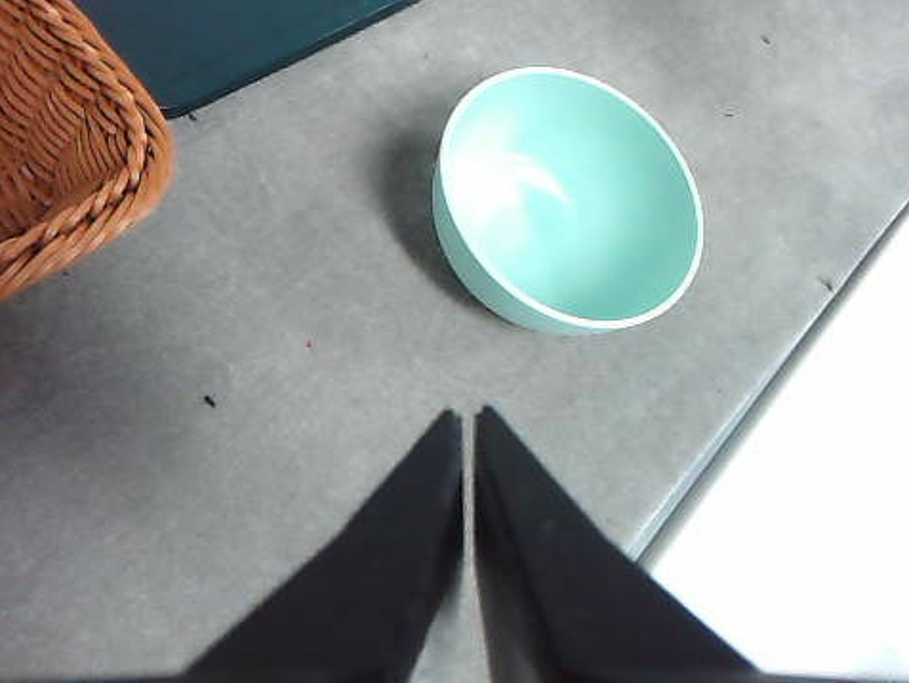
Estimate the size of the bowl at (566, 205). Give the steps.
True size ≈ 11.8 cm
Opposite edges: (433, 200), (698, 200)
Size in pixels = 698 - 433 = 265 px
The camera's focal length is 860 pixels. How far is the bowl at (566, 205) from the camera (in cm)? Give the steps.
Depth = focal length * true size / size in pixels = 860 * 11.8 / 265 = 38.3 cm
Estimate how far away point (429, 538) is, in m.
0.09
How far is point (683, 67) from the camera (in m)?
0.50
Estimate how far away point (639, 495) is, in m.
0.37
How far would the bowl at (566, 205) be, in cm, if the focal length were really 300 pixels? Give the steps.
Depth = focal length * true size / size in pixels = 300 * 11.8 / 265 = 13.4 cm
